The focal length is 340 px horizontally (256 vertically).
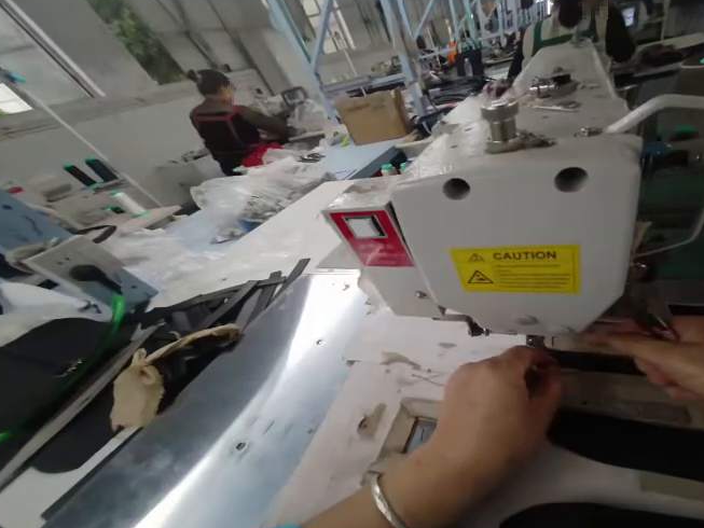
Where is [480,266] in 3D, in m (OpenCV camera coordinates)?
(0.069, 0.001, 0.174)

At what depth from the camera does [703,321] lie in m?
0.182

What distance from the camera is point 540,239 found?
14.5 cm

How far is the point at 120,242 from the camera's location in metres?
1.206

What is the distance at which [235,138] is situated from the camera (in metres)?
2.623

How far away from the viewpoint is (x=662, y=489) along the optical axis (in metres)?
0.171

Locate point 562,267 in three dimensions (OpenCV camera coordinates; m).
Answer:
(0.102, 0.002, 0.149)

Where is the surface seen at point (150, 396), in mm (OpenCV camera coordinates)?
(-219, 200, 442)

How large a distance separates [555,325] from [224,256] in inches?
29.83

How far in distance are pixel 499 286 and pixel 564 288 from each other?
0.034 meters

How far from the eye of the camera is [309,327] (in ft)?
6.564

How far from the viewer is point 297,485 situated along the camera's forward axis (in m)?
0.287

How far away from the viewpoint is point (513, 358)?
21.9cm

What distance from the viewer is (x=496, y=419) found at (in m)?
0.196
